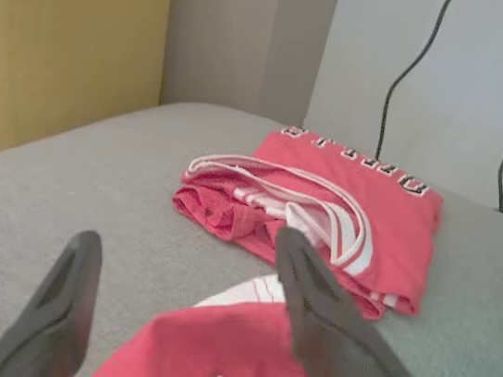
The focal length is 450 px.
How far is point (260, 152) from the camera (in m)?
0.421
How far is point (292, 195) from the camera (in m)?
0.318
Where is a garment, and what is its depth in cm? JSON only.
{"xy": [356, 234], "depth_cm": 31.1}
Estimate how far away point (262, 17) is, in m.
0.635
